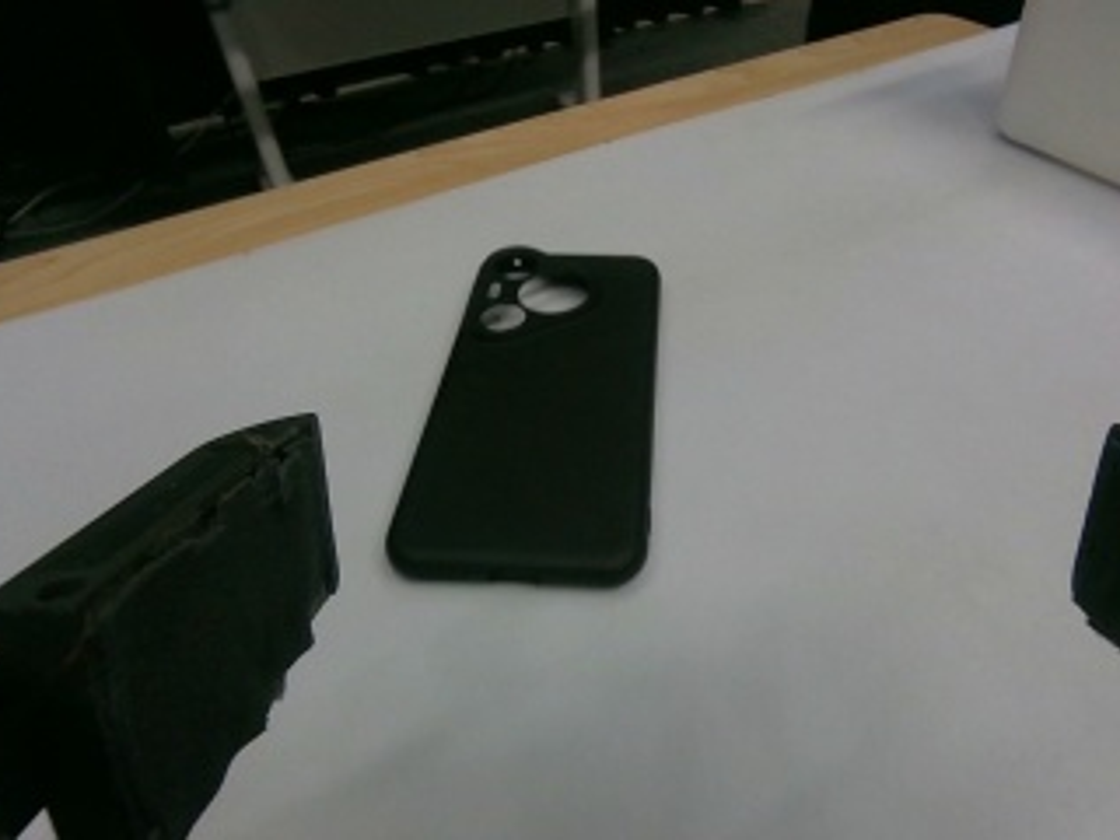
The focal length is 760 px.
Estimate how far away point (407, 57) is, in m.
1.694
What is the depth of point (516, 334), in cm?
28.8
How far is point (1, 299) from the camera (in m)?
0.356
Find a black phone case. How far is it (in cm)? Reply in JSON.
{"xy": [523, 509], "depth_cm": 23.1}
